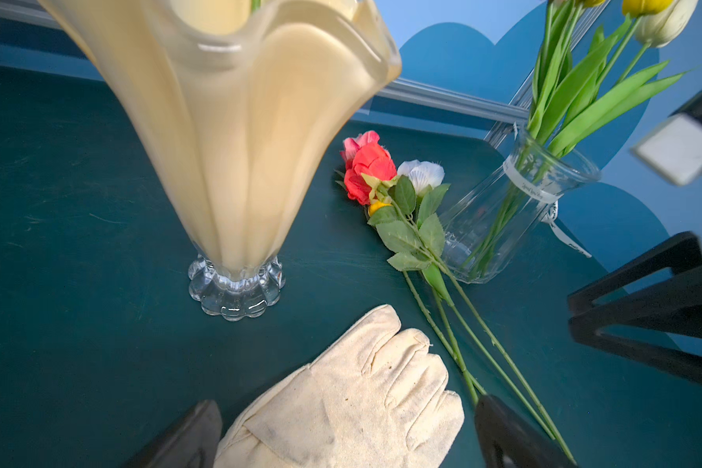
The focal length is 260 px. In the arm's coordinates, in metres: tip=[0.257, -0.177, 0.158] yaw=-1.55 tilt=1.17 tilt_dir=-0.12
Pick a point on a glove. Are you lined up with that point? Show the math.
Glove: at (365, 408)
Spot straight below the gripper: (290, 439)
Error right in the picture ~ 0.064 m
Error up in the picture ~ 0.024 m
Picture right, in the arm's axes = (cos(yaw), sin(yaw)) = (cos(-1.55), sin(-1.55)) = (0.021, -1.000)
Picture up, in the arm's axes = (-sin(yaw), cos(yaw)) = (1.000, 0.021)
Move = error right * picture right + error up * picture up = 0.064 * (0.021, -1.000) + 0.024 * (1.000, 0.021) = (0.025, -0.063) m
Goal = tip + move = (0.257, -0.177) + (0.025, -0.063) = (0.282, -0.240) m
Distance to move = sqrt(0.025**2 + (-0.063)**2) = 0.068 m
Lined up (within 0.02 m)? 0.068 >= 0.02, so no
